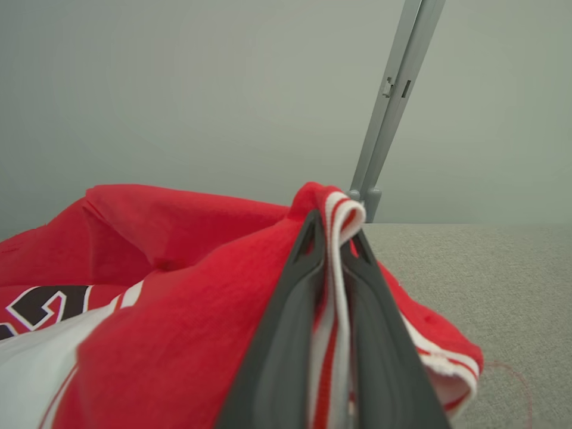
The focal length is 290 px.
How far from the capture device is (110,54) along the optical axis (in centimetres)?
37.7

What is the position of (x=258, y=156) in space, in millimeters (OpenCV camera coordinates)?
(-50, -107, 540)

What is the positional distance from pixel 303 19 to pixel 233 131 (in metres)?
0.203

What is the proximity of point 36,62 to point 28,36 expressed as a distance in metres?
0.029

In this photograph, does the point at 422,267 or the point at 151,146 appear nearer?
the point at 422,267

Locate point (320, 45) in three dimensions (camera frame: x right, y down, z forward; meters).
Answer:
(0.054, -0.263, 0.436)

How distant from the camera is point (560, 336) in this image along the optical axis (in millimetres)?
233

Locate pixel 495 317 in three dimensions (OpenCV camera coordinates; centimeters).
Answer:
(19.1, 9.6, 24.3)

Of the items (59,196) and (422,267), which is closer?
(422,267)

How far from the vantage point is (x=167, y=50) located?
39.3 centimetres

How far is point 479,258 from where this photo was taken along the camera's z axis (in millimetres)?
303

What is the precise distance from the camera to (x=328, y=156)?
0.561 m

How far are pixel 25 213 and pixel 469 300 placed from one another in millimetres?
627

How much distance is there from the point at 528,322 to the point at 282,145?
0.439m

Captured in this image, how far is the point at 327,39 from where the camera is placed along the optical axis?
16.96 inches

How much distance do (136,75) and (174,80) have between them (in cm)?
4.7

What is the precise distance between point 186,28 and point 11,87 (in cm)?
22.3

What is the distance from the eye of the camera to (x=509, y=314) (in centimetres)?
24.7

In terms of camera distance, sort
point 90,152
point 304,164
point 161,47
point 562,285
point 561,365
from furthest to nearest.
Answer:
1. point 304,164
2. point 90,152
3. point 161,47
4. point 562,285
5. point 561,365

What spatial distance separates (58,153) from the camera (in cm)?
43.9

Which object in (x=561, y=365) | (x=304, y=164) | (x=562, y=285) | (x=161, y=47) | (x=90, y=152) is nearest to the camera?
(x=561, y=365)

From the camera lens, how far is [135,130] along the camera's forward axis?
17.72 inches
